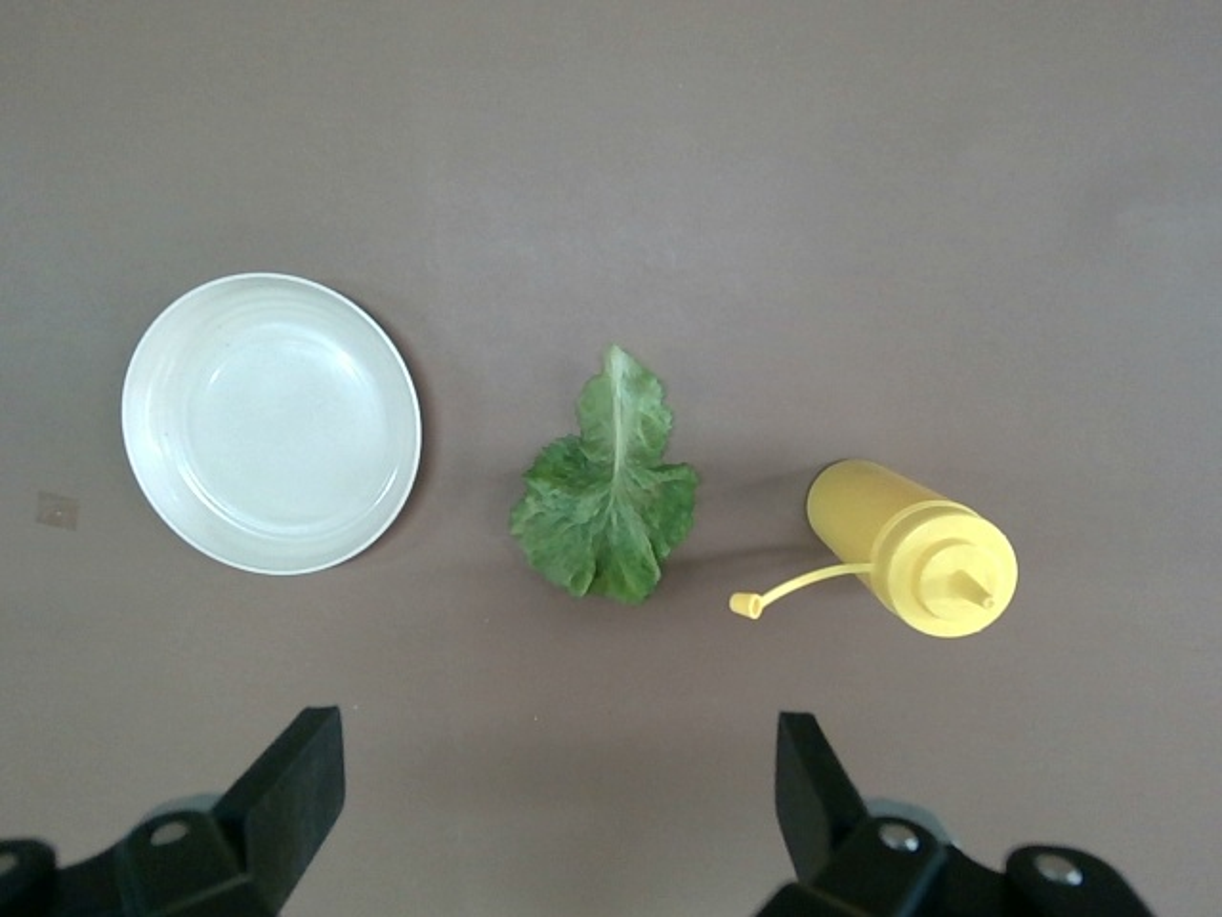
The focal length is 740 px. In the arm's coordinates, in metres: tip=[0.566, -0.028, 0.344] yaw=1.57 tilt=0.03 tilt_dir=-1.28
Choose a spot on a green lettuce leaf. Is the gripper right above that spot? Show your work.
Green lettuce leaf: pixel (608, 484)
Where the gripper would land: (607, 490)
Offset right in the image ~ 0.000 m
Offset up in the image ~ 0.004 m
Image right, in the arm's axes = (cos(yaw), sin(yaw)) = (cos(1.57), sin(1.57)) = (0.001, 1.000)
Image up, in the arm's axes = (-sin(yaw), cos(yaw)) = (-1.000, 0.001)
Move = offset right * image right + offset up * image up = 0.000 * (0.001, 1.000) + 0.004 * (-1.000, 0.001) = (-0.004, 0.000) m
Goal = tip + move = (0.566, -0.028) + (-0.004, 0.000) = (0.562, -0.028) m
Distance to move = sqrt((-0.004)**2 + 0.000**2) = 0.004 m
Lined up (within 0.02 m)? 0.004 < 0.02, so yes
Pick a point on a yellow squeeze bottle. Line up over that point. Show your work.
Yellow squeeze bottle: pixel (913, 551)
Where the gripper would land: (607, 490)
Offset right in the image ~ 0.146 m
Offset up in the image ~ -0.006 m
Image right, in the arm's axes = (cos(yaw), sin(yaw)) = (cos(1.57), sin(1.57)) = (0.001, 1.000)
Image up, in the arm's axes = (-sin(yaw), cos(yaw)) = (-1.000, 0.001)
Move = offset right * image right + offset up * image up = 0.146 * (0.001, 1.000) + (-0.006) * (-1.000, 0.001) = (0.006, 0.146) m
Goal = tip + move = (0.566, -0.028) + (0.006, 0.146) = (0.572, 0.118) m
Distance to move = sqrt(0.006**2 + 0.146**2) = 0.146 m
Lined up already (within 0.02 m)? 0.146 >= 0.02, so no
